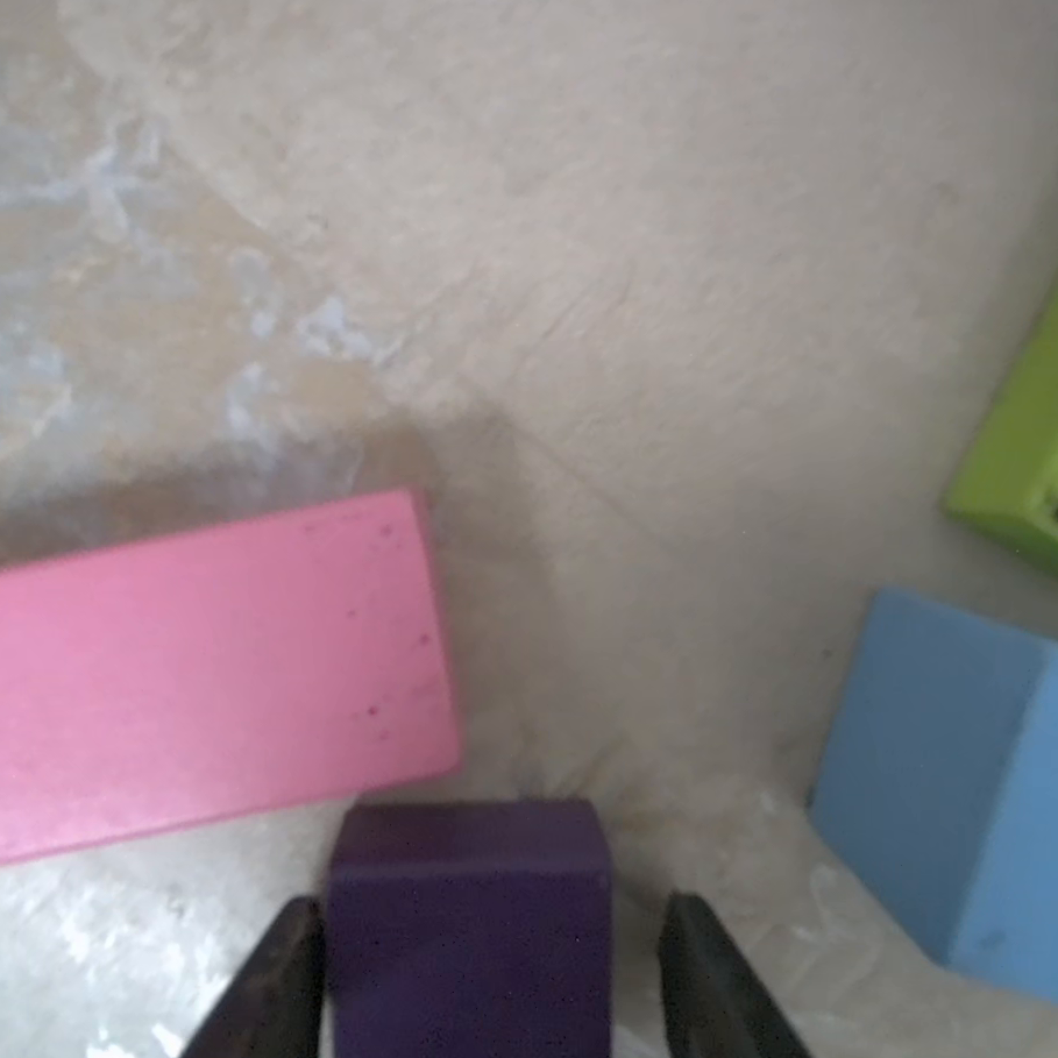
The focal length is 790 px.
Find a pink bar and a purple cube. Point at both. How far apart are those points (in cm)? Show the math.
Pink bar: at (212, 674), depth ≈ 8.2 cm
Purple cube: at (468, 892), depth ≈ 8.4 cm
Difference across the image ≈ 3.5 cm
Depth difference = 8.4 - 8.2 = 0.2 cm
Total distance = √(difference across the image² + depth difference²) = √(3.5² + 0.2²) = 3.5 cm
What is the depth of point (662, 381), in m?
0.097
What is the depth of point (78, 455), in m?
0.095
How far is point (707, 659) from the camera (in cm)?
10.0
